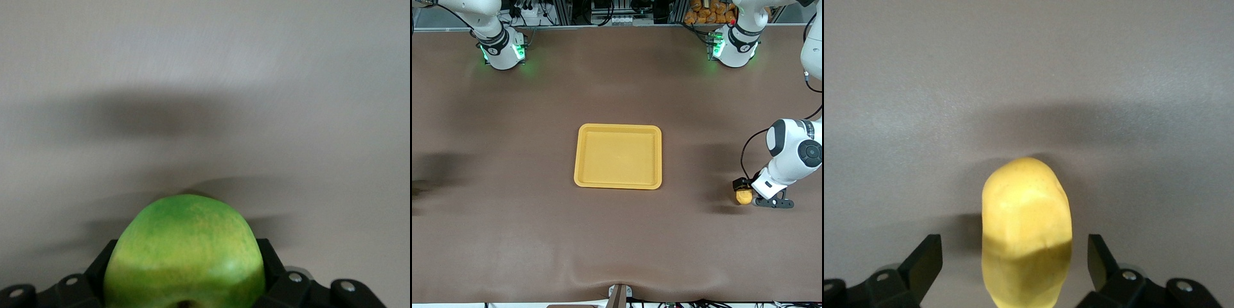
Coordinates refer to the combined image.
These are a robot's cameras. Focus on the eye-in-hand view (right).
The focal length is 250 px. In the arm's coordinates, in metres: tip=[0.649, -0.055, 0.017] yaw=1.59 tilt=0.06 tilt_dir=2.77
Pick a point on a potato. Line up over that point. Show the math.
Potato: at (1026, 228)
Spot straight below the gripper: (1015, 250)
Gap right in the picture ≈ 0.009 m
Gap up in the picture ≈ 0.028 m
Picture right, in the arm's axes = (cos(yaw), sin(yaw)) = (cos(1.59), sin(1.59)) = (-0.019, 1.000)
Picture up, in the arm's axes = (-sin(yaw), cos(yaw)) = (-1.000, -0.019)
Move = gap right × picture right + gap up × picture up = 0.009 × (-0.019, 1.000) + 0.028 × (-1.000, -0.019) = (-0.028, 0.008) m
Goal = tip + move = (0.649, -0.055) + (-0.028, 0.008) = (0.621, -0.047) m
Distance to move = √((-0.028)² + 0.008²) = 0.029 m
Lined up before the move (within 0.02 m)? 0.029 ≥ 0.02, so no
